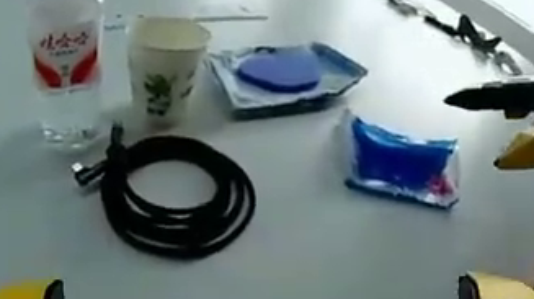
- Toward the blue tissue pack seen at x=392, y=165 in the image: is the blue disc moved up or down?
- Down
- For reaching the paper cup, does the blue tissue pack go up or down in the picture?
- Up
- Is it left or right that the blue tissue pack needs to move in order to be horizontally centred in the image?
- Left
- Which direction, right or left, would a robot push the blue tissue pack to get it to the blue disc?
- Left
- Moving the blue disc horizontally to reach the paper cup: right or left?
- Left
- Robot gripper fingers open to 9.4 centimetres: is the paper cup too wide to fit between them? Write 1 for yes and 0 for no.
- 0
